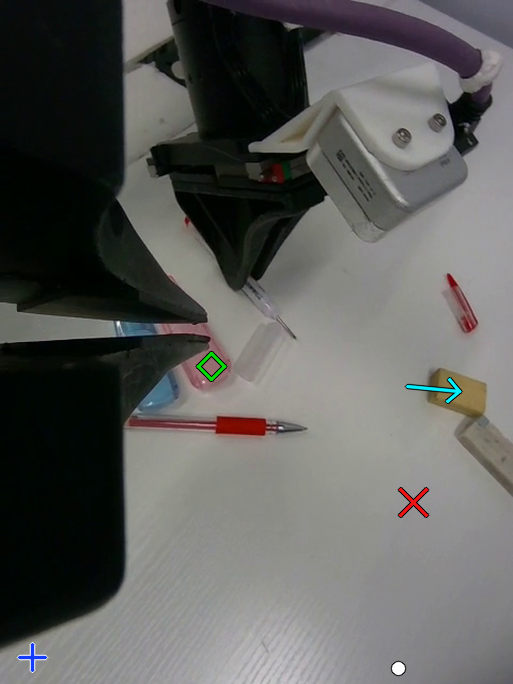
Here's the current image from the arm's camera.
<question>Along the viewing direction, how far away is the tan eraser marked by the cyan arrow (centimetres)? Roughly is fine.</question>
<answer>Roughly 27 centimetres</answer>
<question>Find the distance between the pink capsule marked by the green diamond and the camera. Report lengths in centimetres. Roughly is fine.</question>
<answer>Roughly 26 centimetres</answer>
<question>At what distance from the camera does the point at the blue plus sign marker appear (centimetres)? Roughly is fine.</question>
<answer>Roughly 19 centimetres</answer>
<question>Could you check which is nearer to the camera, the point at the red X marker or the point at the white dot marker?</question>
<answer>The point at the white dot marker</answer>
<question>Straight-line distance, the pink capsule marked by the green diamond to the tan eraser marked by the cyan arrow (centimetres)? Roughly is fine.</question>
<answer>Roughly 16 centimetres</answer>
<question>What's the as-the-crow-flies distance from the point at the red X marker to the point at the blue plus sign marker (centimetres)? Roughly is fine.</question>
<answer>Roughly 21 centimetres</answer>
